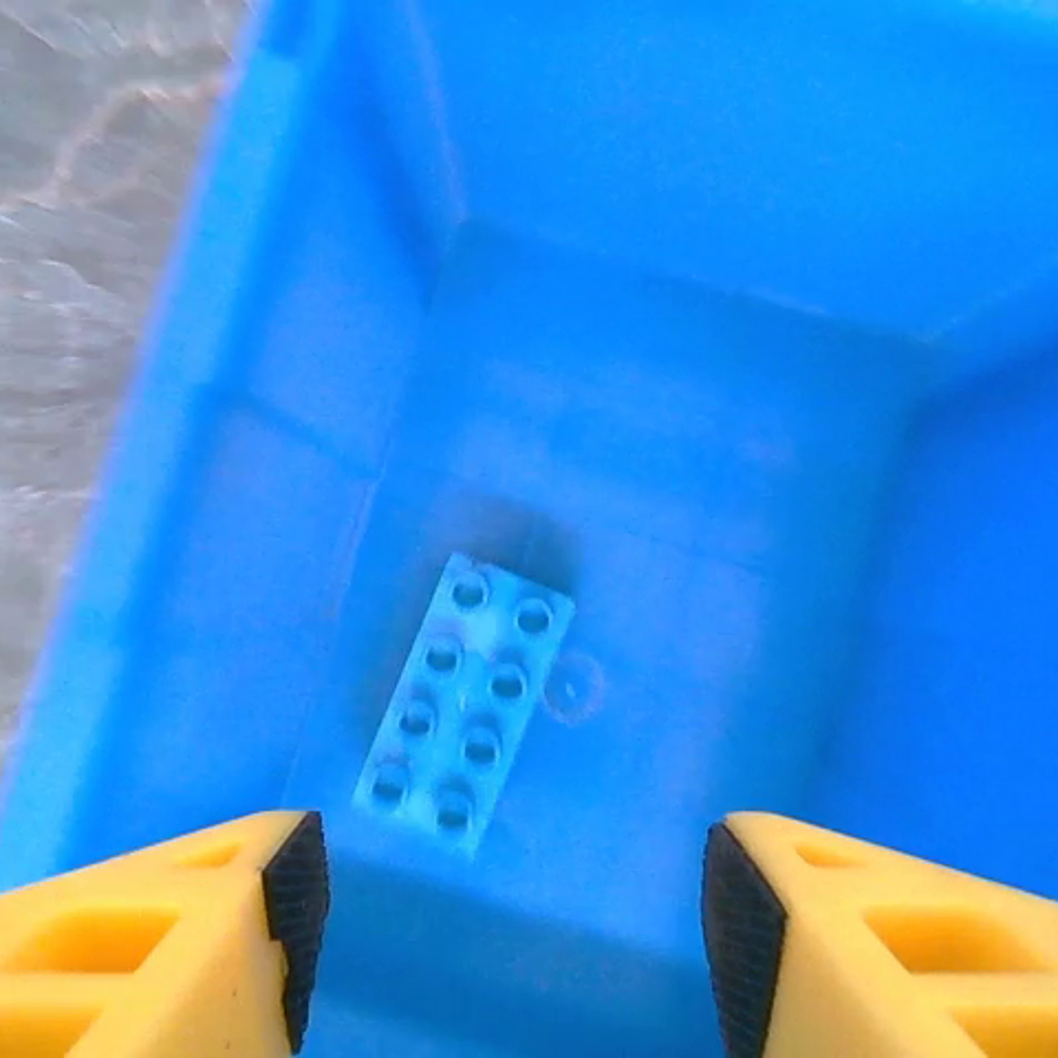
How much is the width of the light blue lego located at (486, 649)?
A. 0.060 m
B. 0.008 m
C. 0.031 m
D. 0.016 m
C
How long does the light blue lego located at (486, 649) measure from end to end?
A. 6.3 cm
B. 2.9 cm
A
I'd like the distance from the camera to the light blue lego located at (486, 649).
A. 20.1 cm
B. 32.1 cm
A
